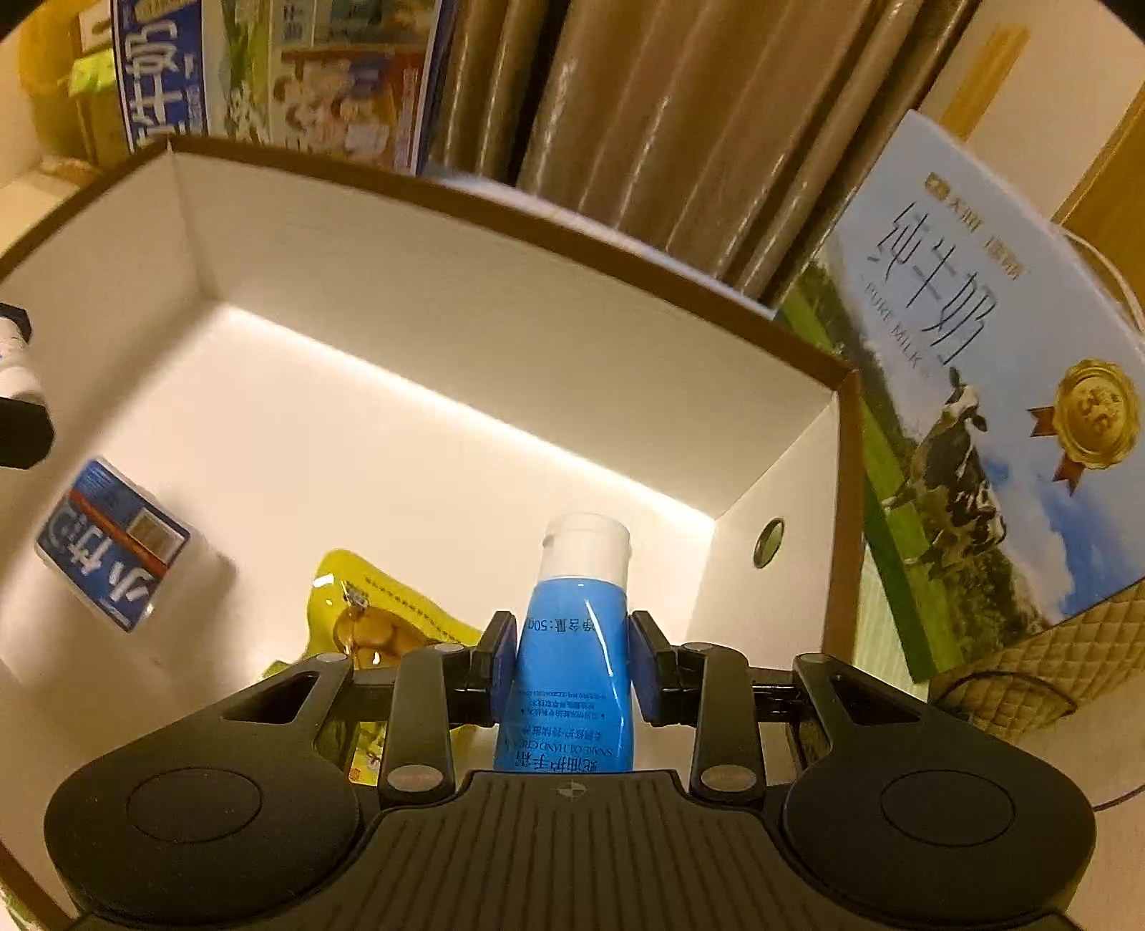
the white cap at (582, 544) grip opening ... 2.4 cm
more distant: the blue hand-cream tube at (570, 706) or the white cap at (582, 544) ... The white cap
